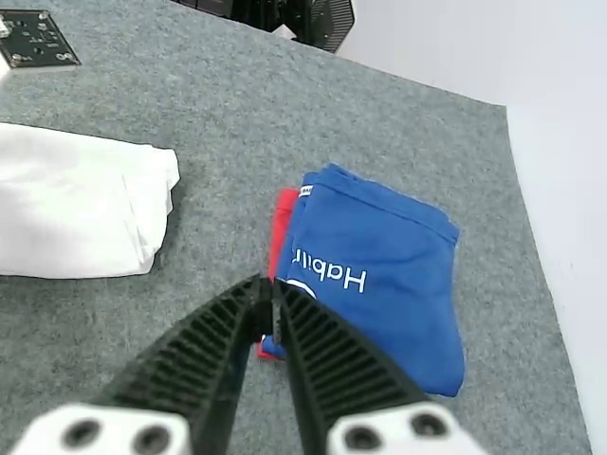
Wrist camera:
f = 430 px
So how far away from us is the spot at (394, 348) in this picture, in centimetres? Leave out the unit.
36.2
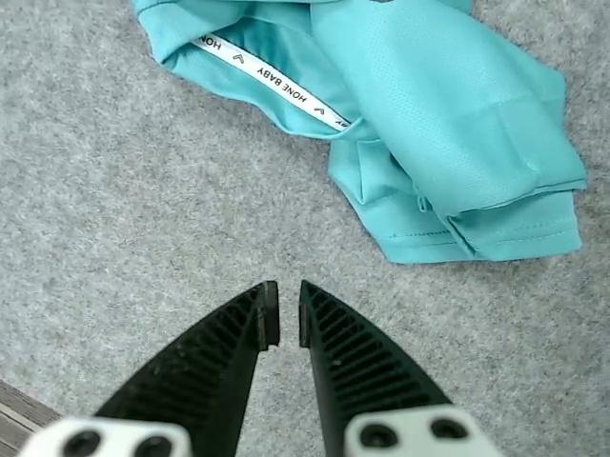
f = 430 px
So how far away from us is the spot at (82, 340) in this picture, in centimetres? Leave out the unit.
27.8
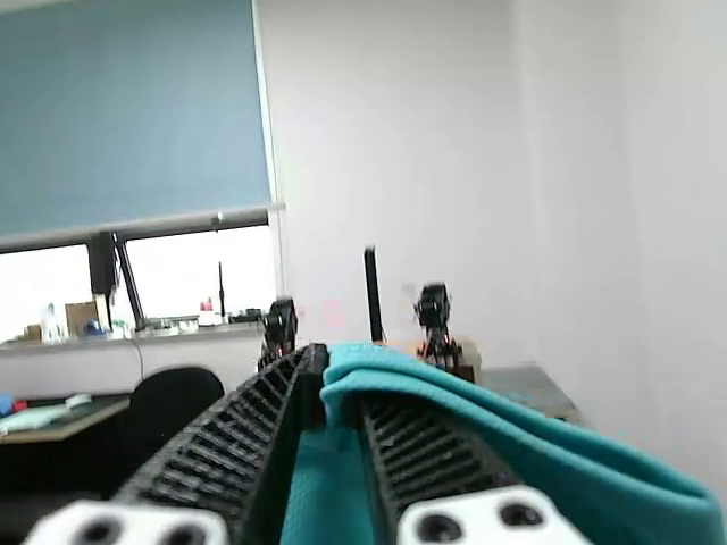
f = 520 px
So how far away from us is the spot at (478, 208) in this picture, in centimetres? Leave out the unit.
187.9
